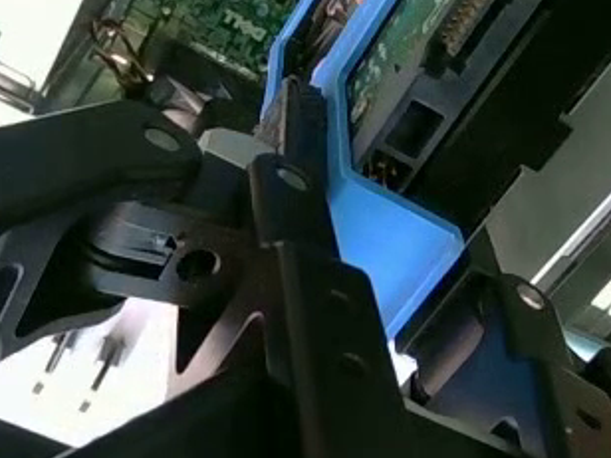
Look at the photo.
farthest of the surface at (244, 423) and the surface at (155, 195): surface at (155, 195)
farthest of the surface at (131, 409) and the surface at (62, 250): surface at (131, 409)
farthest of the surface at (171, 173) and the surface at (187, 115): surface at (187, 115)
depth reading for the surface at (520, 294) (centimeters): 12.7
